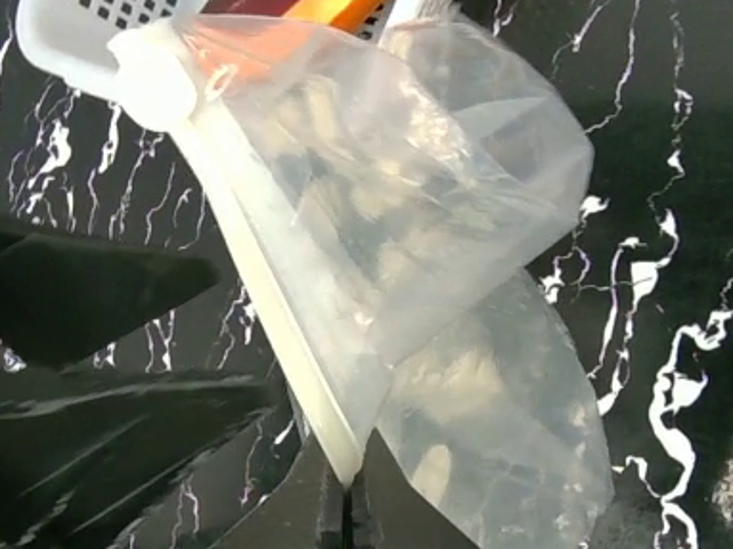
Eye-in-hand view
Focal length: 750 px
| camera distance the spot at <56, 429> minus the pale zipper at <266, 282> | 6 cm. |
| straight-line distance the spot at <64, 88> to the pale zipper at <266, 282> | 53 cm. |
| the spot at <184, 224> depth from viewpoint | 52 cm. |
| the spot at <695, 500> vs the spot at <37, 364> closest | The spot at <37, 364>. |
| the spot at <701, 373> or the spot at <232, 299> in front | The spot at <701, 373>. |
